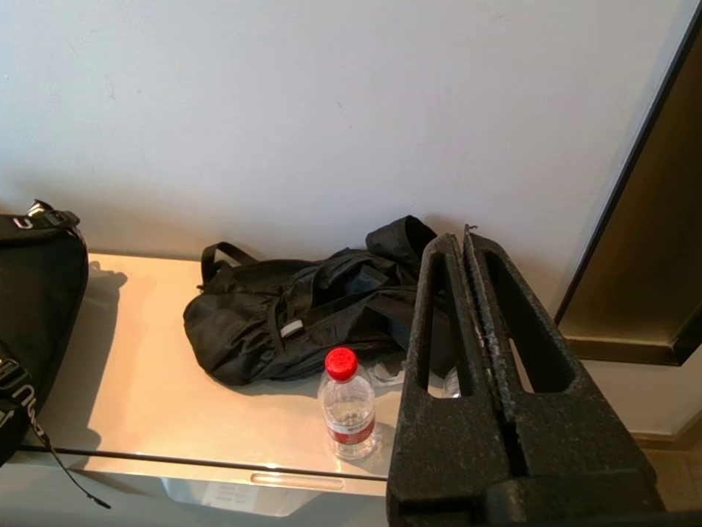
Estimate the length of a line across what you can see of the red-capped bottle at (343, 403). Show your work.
Real size: about 5.9 cm
Endpoints: (322, 409), (373, 396)
Apparent size = sqrt((373 - 322)^2 + (409 - 396)^2) = 53 px
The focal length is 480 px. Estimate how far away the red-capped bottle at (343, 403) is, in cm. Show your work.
Depth = focal length * real size / apparent size = 480 * 5.9 / 53 = 53.4 cm
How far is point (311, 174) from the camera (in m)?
0.712
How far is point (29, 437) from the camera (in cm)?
66.0
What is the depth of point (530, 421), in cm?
7.7
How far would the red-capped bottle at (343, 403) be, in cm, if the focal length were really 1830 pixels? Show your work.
Depth = focal length * real size / apparent size = 1830 * 5.9 / 53 = 203.7 cm
